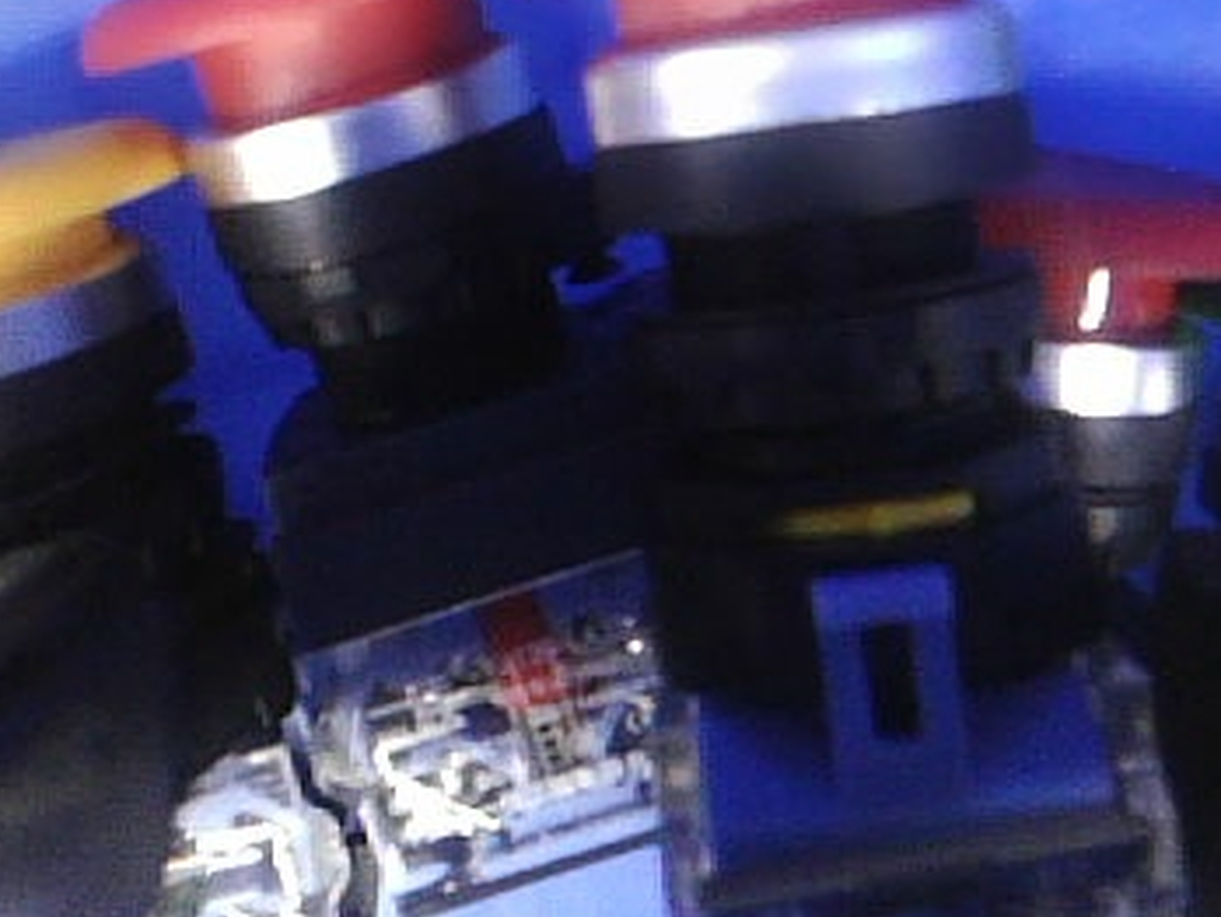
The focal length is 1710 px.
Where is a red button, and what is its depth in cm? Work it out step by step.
Location: (1114, 232)
Edge pixels: (1133, 166), (1133, 337)
Size in the image = 337 - 166 = 171 px
Actual size ~ 1.3 cm
Depth = focal length * actual size / size in the image = 1710 * 1.3 / 171 = 13.0 cm
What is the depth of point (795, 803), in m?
0.104
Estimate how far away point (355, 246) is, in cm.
13.0
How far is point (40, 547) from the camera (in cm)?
13.2
